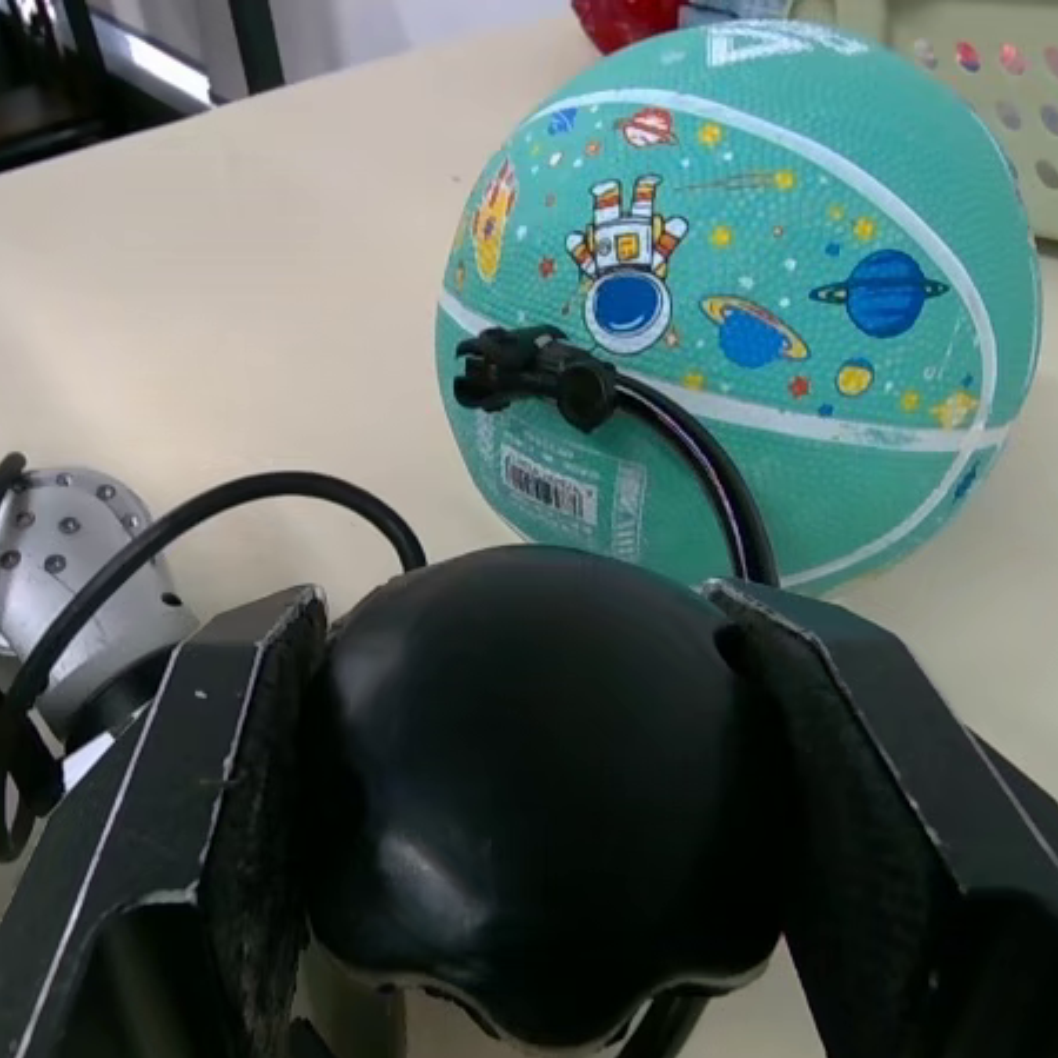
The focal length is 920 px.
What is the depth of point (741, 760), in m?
0.075
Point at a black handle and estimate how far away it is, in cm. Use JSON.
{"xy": [525, 788], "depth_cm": 7.1}
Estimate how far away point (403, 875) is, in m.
0.070
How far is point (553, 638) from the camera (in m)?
0.079
